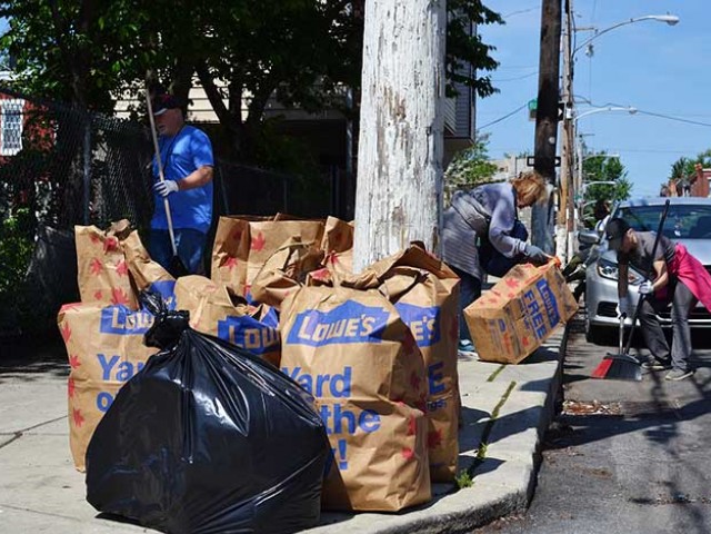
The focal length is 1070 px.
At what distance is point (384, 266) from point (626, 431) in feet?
10.3

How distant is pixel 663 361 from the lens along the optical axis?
9556 millimetres

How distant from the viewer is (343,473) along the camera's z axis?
436 cm

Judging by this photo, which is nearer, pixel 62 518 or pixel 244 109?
pixel 62 518

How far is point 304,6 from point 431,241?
10240mm

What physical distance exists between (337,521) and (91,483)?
995mm

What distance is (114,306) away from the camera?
4760 mm

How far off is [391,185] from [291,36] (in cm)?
1184

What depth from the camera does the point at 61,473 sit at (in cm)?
498

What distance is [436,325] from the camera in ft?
15.7

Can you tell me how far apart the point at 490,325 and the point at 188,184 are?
10.3 ft

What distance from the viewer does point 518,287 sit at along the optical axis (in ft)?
28.2

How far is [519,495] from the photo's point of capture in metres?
5.00

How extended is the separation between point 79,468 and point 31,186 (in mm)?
4536

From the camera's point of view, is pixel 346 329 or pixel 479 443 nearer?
pixel 346 329

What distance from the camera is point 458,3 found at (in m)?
19.3

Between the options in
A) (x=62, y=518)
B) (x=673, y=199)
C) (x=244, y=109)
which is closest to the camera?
(x=62, y=518)

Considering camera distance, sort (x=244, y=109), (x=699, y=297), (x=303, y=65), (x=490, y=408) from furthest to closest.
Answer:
(x=244, y=109) > (x=303, y=65) > (x=699, y=297) > (x=490, y=408)

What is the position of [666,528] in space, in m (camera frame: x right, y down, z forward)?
(1.39, 1.17, 4.80)

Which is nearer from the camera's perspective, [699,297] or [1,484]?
[1,484]

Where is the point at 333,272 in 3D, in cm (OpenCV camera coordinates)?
(-10, 2, 510)

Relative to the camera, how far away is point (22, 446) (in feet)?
18.1

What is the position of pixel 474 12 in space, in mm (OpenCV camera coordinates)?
(2267, -4819, 20396)
